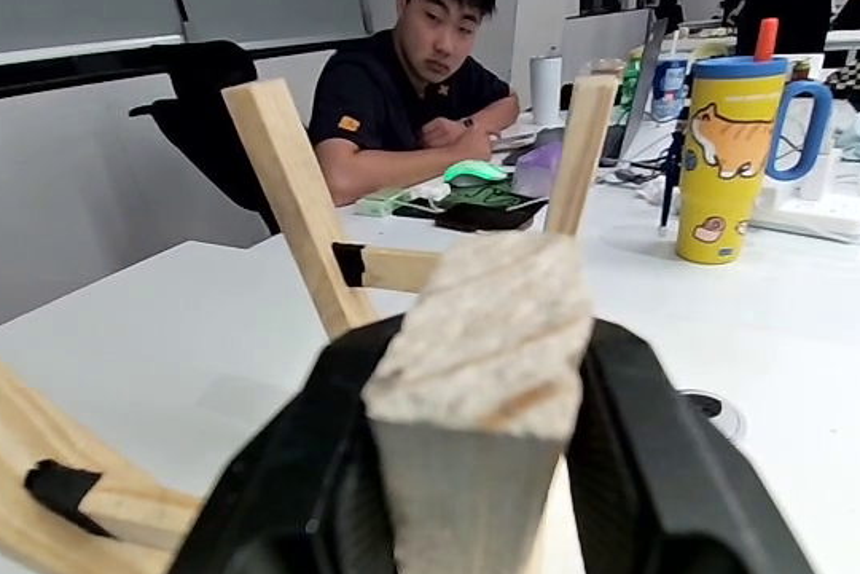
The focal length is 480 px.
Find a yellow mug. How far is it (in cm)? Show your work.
Location: (741, 94)
Edge pixels: (740, 252), (766, 63)
Span in pixels = √((766 − 740)² + (252 − 63)²) = 191 px
Actual span ≈ 19.6 cm
Distance = focal length × actual span / span in pixels = 480 × 19.6 / 191 = 49.3 cm
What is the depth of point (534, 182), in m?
0.798
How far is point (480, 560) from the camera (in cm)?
7.7
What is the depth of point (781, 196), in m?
0.603
